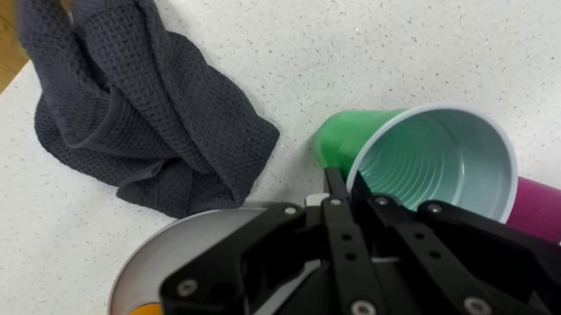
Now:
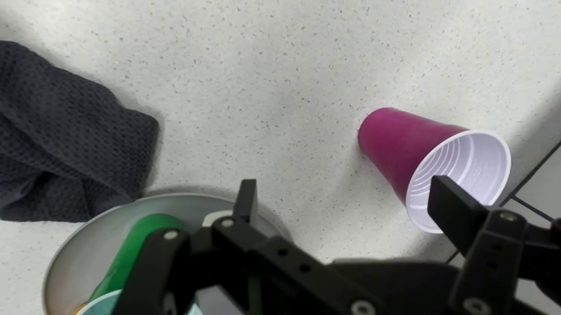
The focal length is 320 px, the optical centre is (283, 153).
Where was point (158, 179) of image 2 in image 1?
[256, 192]
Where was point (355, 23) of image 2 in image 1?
[487, 80]
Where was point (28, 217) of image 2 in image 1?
[139, 199]
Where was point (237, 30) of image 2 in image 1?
[375, 64]
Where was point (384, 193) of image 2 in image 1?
hidden
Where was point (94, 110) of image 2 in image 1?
[234, 110]
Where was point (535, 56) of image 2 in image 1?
out of view
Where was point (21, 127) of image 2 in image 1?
[179, 109]
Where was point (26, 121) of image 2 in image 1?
[184, 105]
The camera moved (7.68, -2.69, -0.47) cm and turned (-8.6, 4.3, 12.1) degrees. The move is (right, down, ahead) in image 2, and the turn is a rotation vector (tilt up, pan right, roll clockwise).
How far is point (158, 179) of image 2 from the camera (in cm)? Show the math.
Same point in image 1: (256, 192)
Lens distortion: small
Corrected for the turn = (256, 192) rotated by (8.6, -4.3, -12.1) degrees = (236, 152)
Parallax in x = 236 - 158 = 78 px
Pixels from centre = 236 - 283 = -47 px
Depth = (focal length * move right - pixels from centre * move ahead) / parallax = (320 * 7.68 - (-47) * (-0.47)) / 78 = (2457.6 - 22.09) / 78 = 2435.51 / 78 = 31.2 cm
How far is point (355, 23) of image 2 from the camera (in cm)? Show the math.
Same point in image 1: (487, 80)
Lens distortion: small
Corrected for the turn = (487, 80) rotated by (8.6, -4.3, -12.1) degrees = (440, -8)
Parallax in x = 440 - 355 = 85 px
Pixels from centre = 440 - 283 = 157 px
Depth = (focal length * move right - pixels from centre * move ahead) / parallax = (320 * 7.68 - 157 * (-0.47)) / 85 = (2457.6 - (-73.79)) / 85 = 2531.39 / 85 = 29.8 cm
